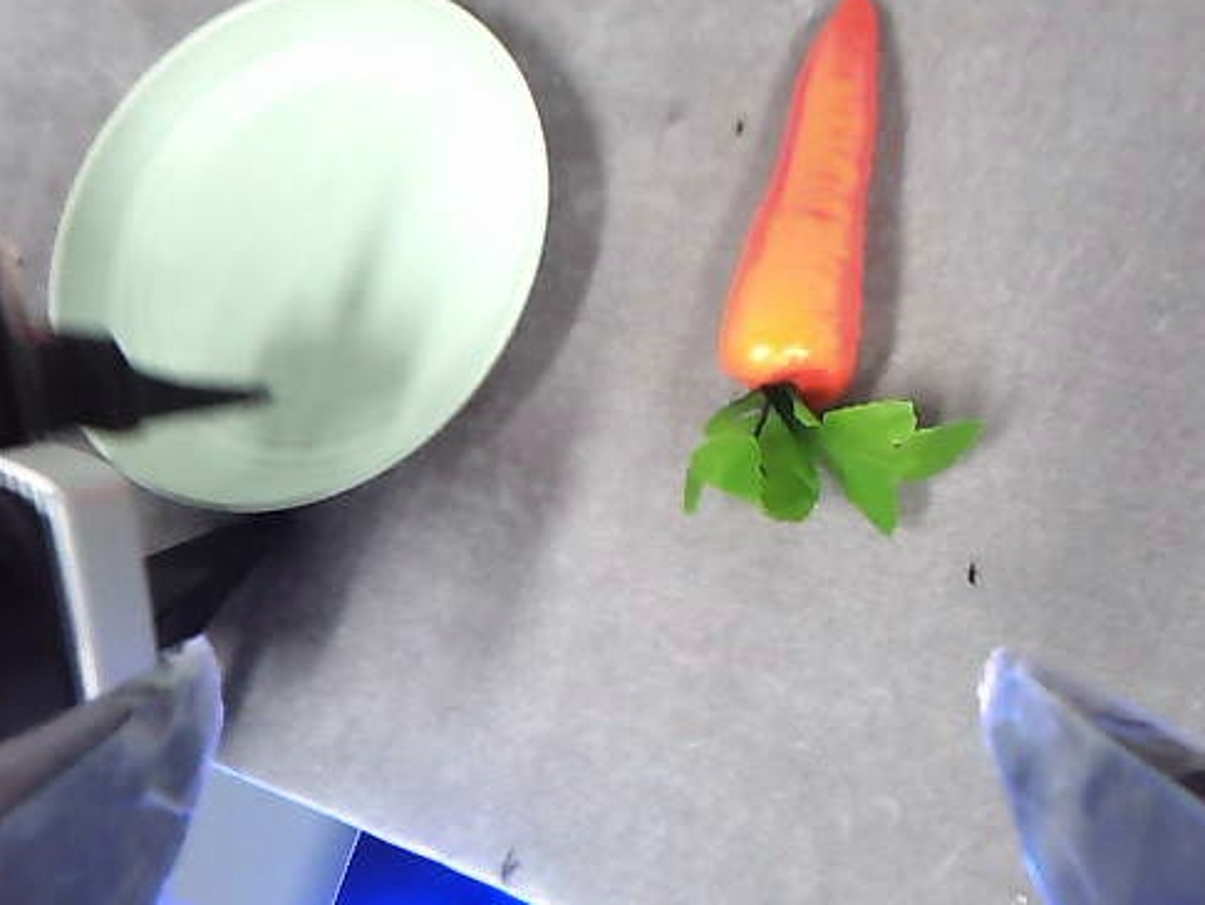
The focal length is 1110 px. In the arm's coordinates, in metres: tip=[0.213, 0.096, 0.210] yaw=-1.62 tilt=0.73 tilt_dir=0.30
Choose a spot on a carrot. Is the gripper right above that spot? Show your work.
Carrot: at (792, 321)
Going straight down, the gripper lands at: (810, 767)
Error right in the image ≈ 0.006 m
Error up in the image ≈ 0.118 m
Image right, in the arm's axes = (cos(yaw), sin(yaw)) = (cos(-1.62), sin(-1.62)) = (-0.049, -0.999)
Image up, in the arm's axes = (-sin(yaw), cos(yaw)) = (0.999, -0.049)
Move = error right · image right + error up · image up = 0.006 · (-0.049, -0.999) + 0.118 · (0.999, -0.049) = (0.118, -0.012) m
Target = tip + move = (0.213, 0.096) + (0.118, -0.012) = (0.331, 0.084) m
Distance to move = √(0.118² + (-0.012)²) = 0.119 m
Lined up (within 0.02 m)? 0.119 ≥ 0.02, so no
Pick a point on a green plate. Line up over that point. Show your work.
Green plate: at (306, 214)
Going straight down, the gripper lands at: (810, 767)
Error right in the image ≈ -0.178 m
Error up in the image ≈ 0.201 m
Image right, in the arm's axes = (cos(yaw), sin(yaw)) = (cos(-1.62), sin(-1.62)) = (-0.049, -0.999)
Image up, in the arm's axes = (-sin(yaw), cos(yaw)) = (0.999, -0.049)
Move = error right · image right + error up · image up = -0.178 · (-0.049, -0.999) + 0.201 · (0.999, -0.049) = (0.210, 0.168) m
Target = tip + move = (0.213, 0.096) + (0.210, 0.168) = (0.423, 0.264) m
Distance to move = √(0.210² + 0.168²) = 0.269 m
Lined up already (within 0.02 m)? 0.269 ≥ 0.02, so no
